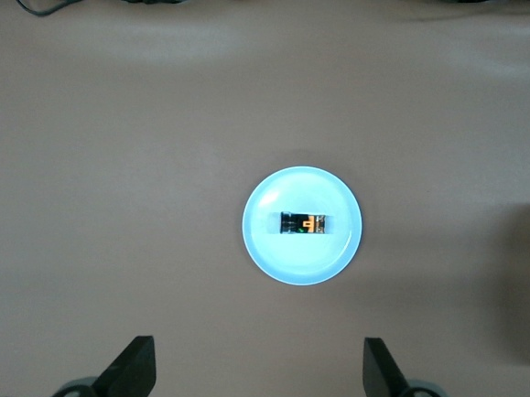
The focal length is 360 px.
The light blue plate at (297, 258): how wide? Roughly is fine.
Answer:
I'd say 19 centimetres.
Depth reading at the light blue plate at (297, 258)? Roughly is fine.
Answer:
It's about 57 centimetres away.
